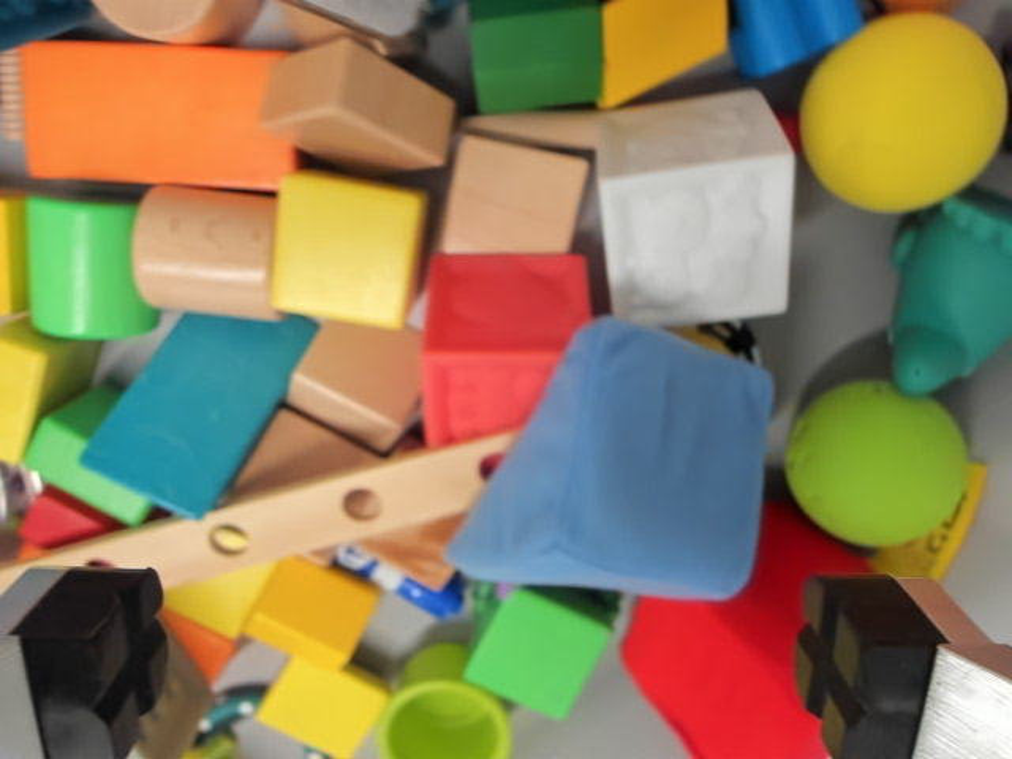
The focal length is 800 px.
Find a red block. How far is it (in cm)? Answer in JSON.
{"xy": [503, 317], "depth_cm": 26.2}
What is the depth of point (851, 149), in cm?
25.4
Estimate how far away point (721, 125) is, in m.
0.252
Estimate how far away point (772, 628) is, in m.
0.269
